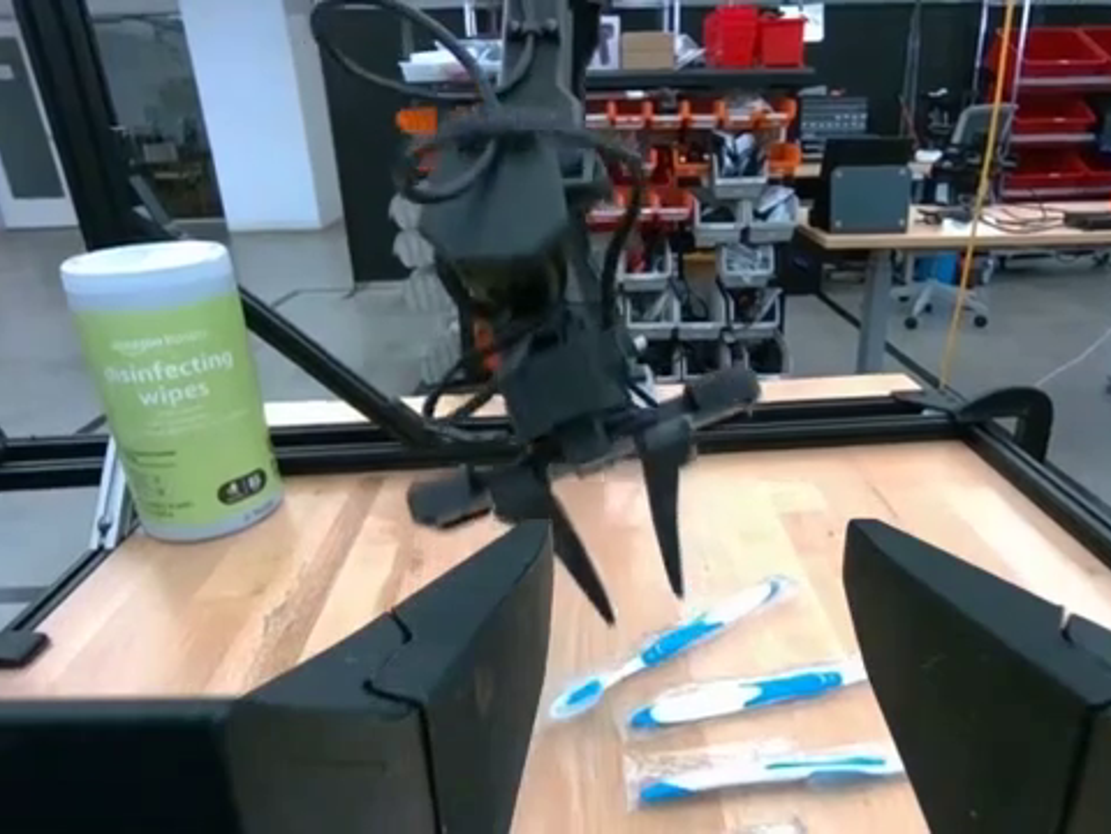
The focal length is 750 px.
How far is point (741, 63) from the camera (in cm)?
208.1
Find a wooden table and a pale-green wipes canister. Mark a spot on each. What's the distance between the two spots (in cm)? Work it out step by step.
Wooden table: at (348, 568), depth: about 52.9 cm
Pale-green wipes canister: at (172, 392), depth: about 52.0 cm
Difference in the image plane: about 17.4 cm
Depth difference = 52.9 - 52.0 = 0.9 cm
Straight-line distance = sqrt(difference in the image plane^2 + depth difference^2) = sqrt(17.4^2 + 0.9^2) = 17.4 cm
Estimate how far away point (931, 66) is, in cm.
447.5
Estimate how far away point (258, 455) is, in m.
0.583
